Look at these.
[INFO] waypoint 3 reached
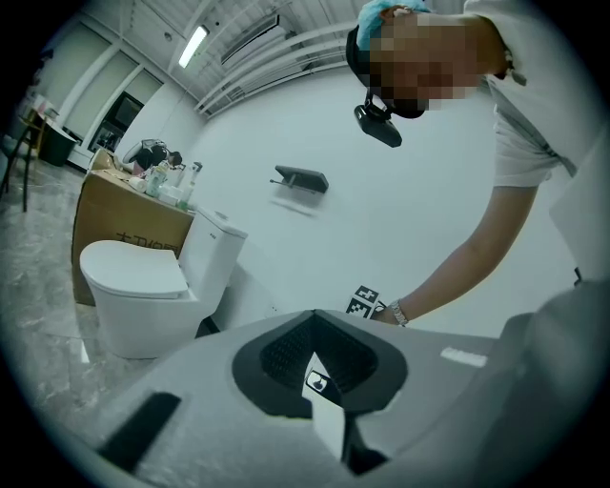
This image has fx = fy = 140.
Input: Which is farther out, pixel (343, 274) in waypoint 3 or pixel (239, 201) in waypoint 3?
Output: pixel (239, 201) in waypoint 3
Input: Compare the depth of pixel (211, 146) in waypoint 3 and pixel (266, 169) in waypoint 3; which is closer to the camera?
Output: pixel (266, 169) in waypoint 3
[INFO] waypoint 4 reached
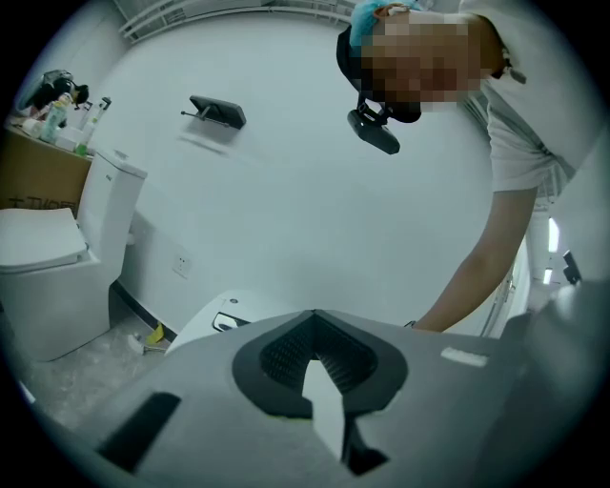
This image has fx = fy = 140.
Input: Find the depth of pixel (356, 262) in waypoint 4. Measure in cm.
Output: about 56.3 cm
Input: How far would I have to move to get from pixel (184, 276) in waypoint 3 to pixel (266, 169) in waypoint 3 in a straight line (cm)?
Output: about 80.0 cm
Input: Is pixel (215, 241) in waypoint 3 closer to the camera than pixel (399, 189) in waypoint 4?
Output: yes
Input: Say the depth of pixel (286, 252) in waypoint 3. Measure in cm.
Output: about 66.4 cm
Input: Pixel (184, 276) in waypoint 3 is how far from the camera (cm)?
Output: about 56.1 cm
